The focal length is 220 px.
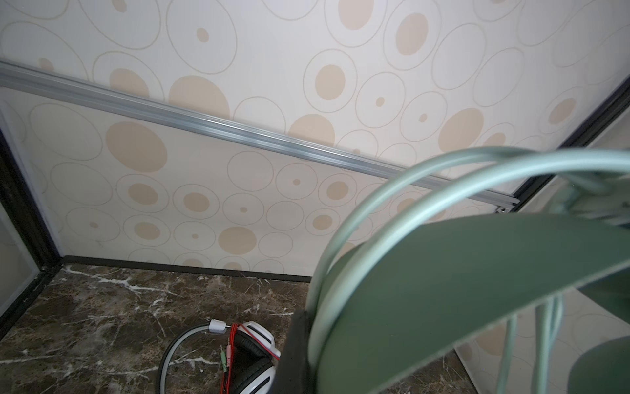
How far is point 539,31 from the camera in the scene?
41.8 cm

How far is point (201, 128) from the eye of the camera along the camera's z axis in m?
0.409

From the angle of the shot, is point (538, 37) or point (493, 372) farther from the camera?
point (493, 372)

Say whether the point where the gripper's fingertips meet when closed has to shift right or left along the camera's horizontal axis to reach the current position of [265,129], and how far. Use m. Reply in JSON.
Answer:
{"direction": "left", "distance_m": 0.094}

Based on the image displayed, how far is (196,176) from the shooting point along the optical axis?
50.2 cm

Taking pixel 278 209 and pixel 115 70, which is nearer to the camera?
pixel 115 70

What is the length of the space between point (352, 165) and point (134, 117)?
0.420 meters

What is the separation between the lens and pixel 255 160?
1.640 ft

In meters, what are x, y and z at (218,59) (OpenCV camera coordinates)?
(-0.162, -0.220, 0.377)

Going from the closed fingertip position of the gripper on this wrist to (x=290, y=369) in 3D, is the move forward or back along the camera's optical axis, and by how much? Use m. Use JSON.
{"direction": "back", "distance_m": 0.029}

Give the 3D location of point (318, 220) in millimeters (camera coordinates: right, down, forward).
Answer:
(17, 64, 638)

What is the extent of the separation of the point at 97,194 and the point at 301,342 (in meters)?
0.634

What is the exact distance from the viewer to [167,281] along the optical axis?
583mm

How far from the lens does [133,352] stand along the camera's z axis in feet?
1.507

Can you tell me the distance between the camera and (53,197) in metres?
0.479

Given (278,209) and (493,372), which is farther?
(493,372)

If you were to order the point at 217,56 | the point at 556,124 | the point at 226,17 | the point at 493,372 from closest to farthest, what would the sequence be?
the point at 226,17
the point at 217,56
the point at 556,124
the point at 493,372

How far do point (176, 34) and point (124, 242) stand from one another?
501mm

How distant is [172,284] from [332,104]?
1.913 feet

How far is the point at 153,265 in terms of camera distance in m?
0.605

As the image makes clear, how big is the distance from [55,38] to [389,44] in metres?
0.533

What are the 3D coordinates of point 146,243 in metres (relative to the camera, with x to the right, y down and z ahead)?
(-0.443, 0.115, 0.588)

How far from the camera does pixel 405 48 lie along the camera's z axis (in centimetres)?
40.4

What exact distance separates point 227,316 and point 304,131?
476 millimetres

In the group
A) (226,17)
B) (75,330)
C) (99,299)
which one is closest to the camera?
(226,17)

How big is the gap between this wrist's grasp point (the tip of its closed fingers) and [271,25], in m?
0.415

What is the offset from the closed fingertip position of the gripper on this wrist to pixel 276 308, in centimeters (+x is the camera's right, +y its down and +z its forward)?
(-10.2, 24.5, 53.2)
